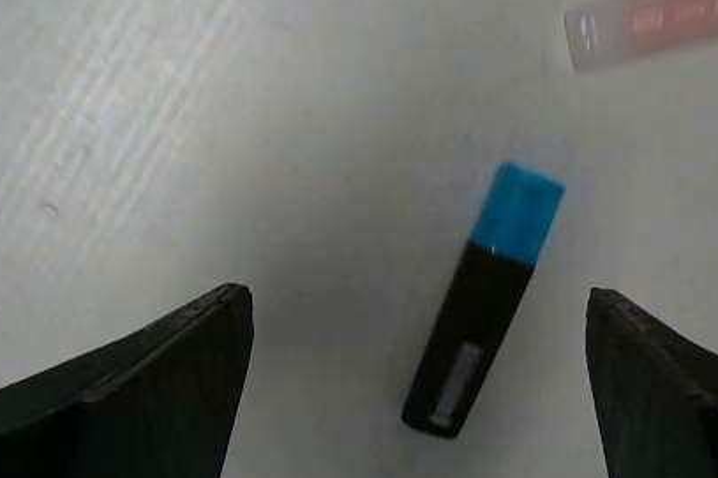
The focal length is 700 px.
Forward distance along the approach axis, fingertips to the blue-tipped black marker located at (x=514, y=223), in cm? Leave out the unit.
7.8

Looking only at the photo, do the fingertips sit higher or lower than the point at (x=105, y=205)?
lower

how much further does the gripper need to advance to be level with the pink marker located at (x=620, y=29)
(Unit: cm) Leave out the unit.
14.0

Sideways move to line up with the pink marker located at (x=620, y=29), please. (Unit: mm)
72 right

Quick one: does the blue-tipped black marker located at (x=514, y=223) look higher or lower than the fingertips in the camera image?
higher

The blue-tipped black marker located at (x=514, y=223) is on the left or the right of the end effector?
right

